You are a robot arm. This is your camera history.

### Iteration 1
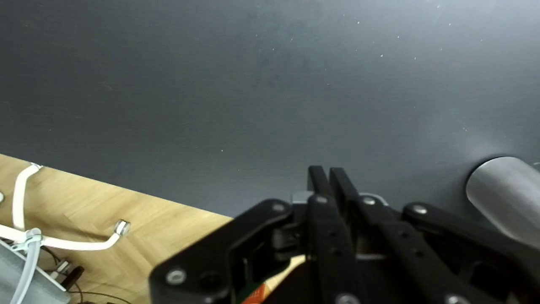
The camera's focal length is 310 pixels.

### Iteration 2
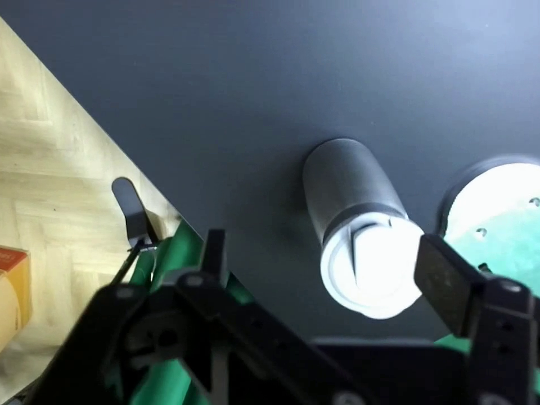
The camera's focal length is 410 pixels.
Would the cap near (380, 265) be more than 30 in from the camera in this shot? No
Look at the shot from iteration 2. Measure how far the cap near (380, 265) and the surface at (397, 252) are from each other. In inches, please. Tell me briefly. Around 0.6 in, point to point.
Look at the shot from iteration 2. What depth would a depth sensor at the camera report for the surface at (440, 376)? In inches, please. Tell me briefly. 3.5 in from the camera.
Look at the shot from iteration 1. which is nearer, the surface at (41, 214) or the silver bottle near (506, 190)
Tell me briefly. The silver bottle near (506, 190) is in front.
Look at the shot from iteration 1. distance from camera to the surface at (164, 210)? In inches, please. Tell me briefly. The camera is 59.6 in from the surface at (164, 210).
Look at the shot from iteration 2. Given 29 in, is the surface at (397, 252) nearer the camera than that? Yes
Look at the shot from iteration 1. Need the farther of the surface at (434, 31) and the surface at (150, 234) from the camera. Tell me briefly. The surface at (150, 234) is the farther one.
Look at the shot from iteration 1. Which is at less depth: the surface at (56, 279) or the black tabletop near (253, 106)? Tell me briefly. The black tabletop near (253, 106) is closer to the camera.
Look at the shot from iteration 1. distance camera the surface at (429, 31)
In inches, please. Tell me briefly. Close to 16.4 in.
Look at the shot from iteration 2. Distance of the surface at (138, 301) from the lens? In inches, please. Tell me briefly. Roughly 4.2 in.
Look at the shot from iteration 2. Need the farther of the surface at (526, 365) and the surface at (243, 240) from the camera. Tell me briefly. I'd go with the surface at (243, 240).
